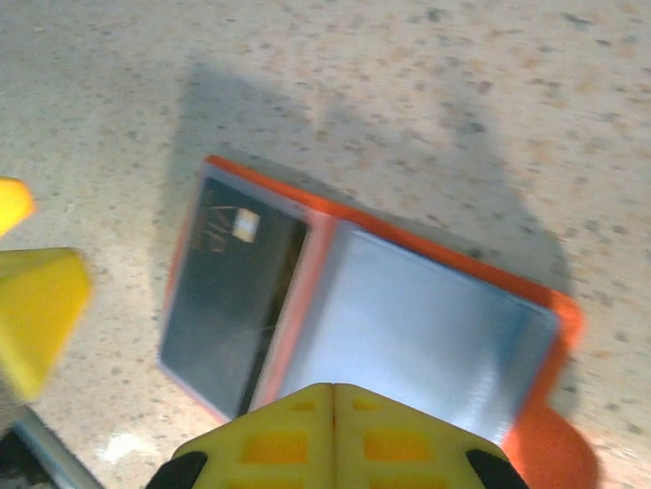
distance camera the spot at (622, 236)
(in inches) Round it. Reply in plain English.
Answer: 4 inches from the camera.
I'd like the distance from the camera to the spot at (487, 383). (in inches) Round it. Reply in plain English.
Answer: The camera is 4 inches from the spot at (487, 383).
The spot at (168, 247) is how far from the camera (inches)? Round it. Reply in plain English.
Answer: I'd estimate 8 inches.
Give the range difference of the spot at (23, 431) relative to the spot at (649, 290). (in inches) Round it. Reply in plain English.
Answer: About 7 inches.
